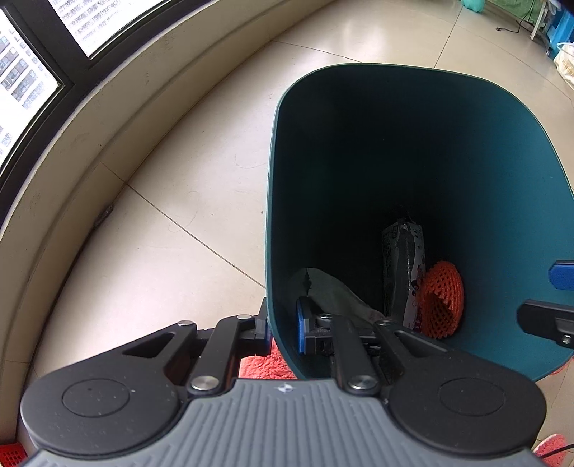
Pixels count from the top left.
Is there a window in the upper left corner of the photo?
Yes, part of a dark-framed window is visible there.
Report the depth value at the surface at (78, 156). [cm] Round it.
~41 cm
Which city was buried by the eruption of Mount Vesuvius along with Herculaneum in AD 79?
Pompeii
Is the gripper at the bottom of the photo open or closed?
Closed or nearly closed
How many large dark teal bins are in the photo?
There is one large dark teal bin.
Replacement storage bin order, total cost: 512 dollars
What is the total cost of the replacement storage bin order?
512 dollars
